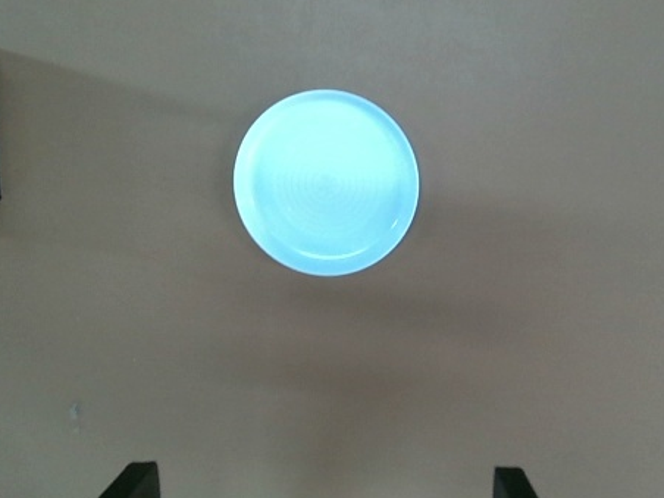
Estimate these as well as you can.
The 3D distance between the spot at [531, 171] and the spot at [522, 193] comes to 0.024 meters.
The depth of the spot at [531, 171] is 0.567 meters.
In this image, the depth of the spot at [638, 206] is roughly 0.566 meters.
